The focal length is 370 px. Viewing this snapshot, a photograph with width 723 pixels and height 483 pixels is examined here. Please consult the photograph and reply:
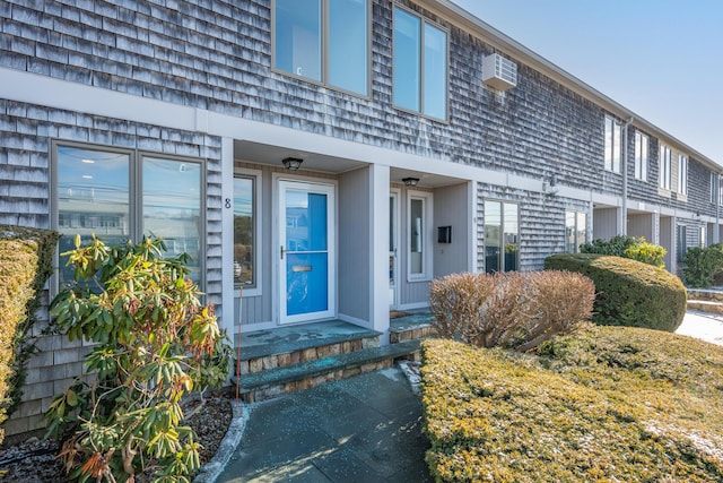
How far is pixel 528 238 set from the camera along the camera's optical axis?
7.91m

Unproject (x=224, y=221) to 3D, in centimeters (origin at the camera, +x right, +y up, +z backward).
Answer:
(-153, 23, -413)

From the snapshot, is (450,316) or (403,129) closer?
(450,316)

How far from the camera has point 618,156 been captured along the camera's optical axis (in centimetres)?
1081

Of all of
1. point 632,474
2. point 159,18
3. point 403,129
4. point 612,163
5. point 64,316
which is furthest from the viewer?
point 612,163

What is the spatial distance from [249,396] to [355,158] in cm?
323

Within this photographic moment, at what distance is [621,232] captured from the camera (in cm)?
1088

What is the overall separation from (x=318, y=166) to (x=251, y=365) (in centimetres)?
298

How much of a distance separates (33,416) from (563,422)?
162 inches

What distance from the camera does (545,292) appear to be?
4.39 meters

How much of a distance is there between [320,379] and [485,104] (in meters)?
5.72

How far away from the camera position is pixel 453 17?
630cm

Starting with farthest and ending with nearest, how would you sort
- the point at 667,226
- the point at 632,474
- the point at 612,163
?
the point at 667,226
the point at 612,163
the point at 632,474

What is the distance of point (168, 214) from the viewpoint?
385 cm

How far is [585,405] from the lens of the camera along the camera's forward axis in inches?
94.7

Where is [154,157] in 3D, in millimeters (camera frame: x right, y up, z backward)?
(-2083, 840, -3730)

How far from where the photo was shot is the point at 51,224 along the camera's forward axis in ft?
10.5

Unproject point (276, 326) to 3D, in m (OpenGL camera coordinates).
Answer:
(-1.27, -1.26, -5.52)

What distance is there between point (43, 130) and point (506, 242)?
7184 mm

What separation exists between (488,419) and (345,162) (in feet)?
12.7

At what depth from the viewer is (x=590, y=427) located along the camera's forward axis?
217 cm

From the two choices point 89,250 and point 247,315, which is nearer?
point 89,250

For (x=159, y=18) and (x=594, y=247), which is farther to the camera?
(x=594, y=247)
